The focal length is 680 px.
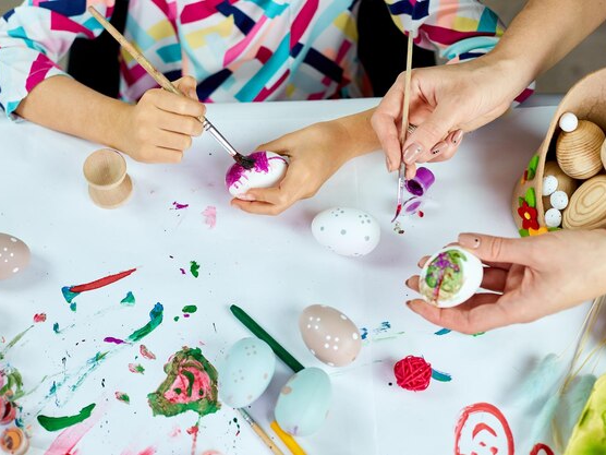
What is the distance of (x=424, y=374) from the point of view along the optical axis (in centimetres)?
70

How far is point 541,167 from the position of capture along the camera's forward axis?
0.70 meters

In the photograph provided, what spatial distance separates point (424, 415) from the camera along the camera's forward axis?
70cm

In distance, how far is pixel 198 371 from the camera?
2.32ft

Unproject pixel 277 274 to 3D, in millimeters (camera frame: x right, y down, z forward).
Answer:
(-29, 52, 760)

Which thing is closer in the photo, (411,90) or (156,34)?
(411,90)

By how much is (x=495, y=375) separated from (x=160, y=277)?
1.23 ft

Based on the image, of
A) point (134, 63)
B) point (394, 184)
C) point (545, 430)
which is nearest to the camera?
point (545, 430)

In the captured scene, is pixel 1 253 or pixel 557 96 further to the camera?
pixel 557 96

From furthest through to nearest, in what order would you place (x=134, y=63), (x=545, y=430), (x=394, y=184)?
(x=134, y=63) → (x=394, y=184) → (x=545, y=430)

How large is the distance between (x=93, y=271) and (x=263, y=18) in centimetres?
41

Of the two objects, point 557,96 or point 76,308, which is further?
point 557,96

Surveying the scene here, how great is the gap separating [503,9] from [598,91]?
1075 millimetres

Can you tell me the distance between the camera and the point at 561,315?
0.75 metres

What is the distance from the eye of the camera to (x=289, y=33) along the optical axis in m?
0.94

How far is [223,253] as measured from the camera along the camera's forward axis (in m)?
0.77

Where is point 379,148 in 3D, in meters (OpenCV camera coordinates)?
(0.09, -0.10, 0.84)

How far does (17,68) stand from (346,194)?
43cm

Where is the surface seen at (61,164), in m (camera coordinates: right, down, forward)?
(-0.29, -0.08, 0.81)

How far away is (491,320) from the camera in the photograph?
25.8 inches

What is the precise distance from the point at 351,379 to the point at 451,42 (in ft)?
1.54

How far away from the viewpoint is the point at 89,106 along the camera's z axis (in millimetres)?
811

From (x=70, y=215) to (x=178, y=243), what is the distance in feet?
0.43
